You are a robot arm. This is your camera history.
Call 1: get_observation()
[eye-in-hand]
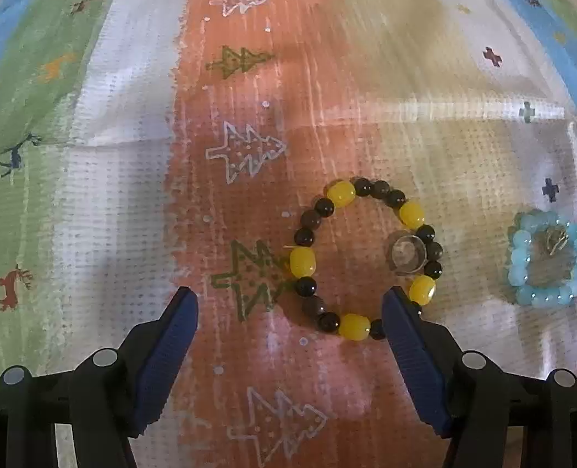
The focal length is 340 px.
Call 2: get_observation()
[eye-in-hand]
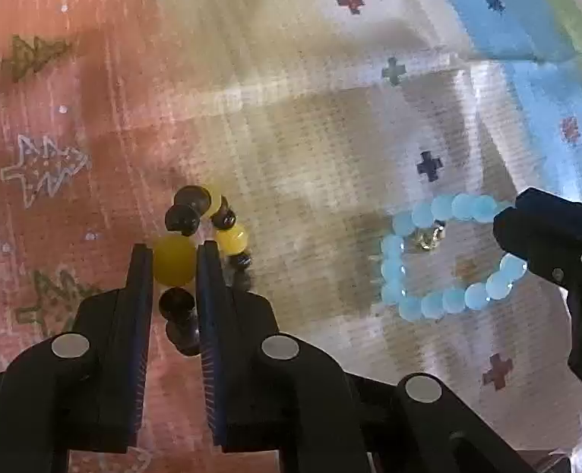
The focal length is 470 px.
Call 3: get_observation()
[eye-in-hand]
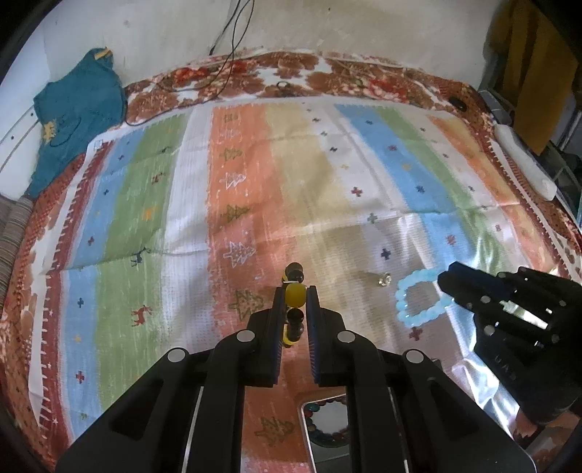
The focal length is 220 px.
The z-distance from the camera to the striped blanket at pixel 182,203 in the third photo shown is 31 cm.
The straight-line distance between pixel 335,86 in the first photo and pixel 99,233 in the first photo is 15 cm.
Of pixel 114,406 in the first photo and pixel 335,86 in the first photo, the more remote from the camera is pixel 335,86 in the first photo.
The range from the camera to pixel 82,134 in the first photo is 17 cm.
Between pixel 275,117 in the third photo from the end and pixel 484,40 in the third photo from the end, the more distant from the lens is pixel 484,40 in the third photo from the end.
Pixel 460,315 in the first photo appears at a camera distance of 15 cm.
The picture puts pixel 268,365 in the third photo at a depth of 7 cm.
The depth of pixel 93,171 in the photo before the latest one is 20 cm.
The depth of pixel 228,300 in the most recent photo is 25 cm.
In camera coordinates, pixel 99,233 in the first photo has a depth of 15 cm.
